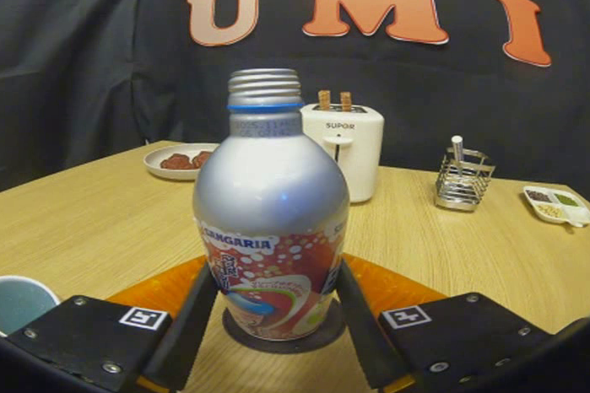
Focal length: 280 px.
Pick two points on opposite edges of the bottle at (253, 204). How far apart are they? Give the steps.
Real span ≈ 6.0 cm
Opposite edges: (193, 204), (349, 204)
Span in the image = 349 − 193 = 156 px
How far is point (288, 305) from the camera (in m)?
0.112
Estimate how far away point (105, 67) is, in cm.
76.7
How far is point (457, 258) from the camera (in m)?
0.253
